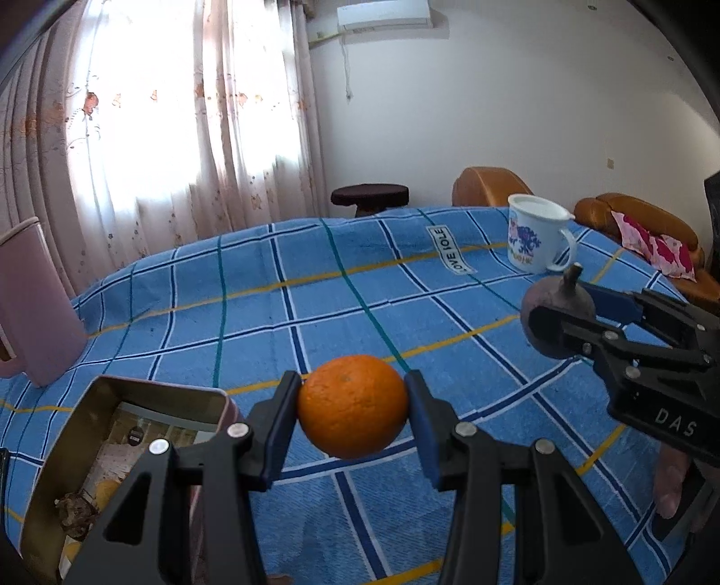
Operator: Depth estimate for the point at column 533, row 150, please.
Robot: about 1.737m
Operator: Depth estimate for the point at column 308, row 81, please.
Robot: about 1.707m
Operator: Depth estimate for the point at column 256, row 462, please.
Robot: about 0.066m
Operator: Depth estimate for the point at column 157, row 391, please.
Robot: about 0.151m
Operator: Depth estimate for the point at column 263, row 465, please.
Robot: about 0.066m
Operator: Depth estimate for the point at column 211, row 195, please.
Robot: about 1.136m
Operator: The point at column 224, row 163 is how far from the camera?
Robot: about 1.186m
